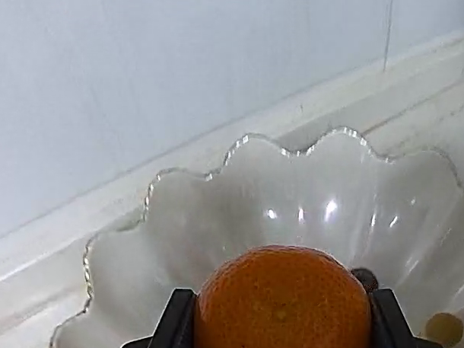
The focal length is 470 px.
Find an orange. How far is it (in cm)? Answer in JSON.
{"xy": [280, 317], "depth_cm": 9.8}
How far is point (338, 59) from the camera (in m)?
0.366
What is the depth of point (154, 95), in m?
0.281
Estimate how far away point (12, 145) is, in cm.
23.7
